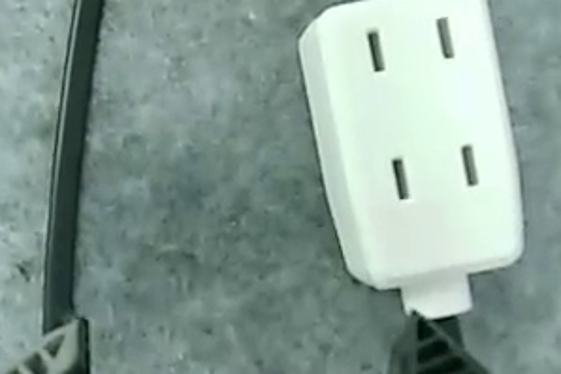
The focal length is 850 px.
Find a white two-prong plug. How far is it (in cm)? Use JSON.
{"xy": [400, 68], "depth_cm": 14.4}
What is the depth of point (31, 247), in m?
0.163
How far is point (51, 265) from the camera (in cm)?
16.1
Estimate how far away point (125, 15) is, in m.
0.164
